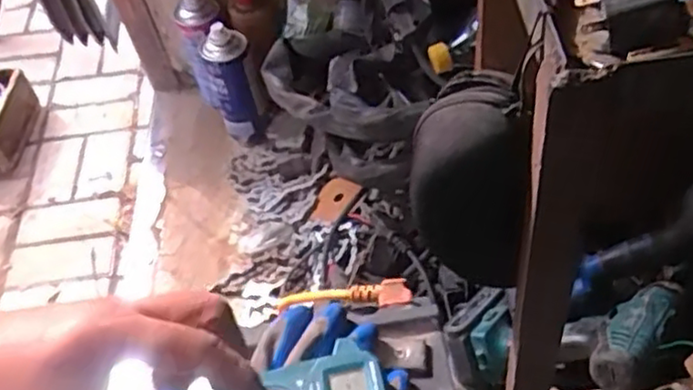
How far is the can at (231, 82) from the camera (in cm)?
96.8
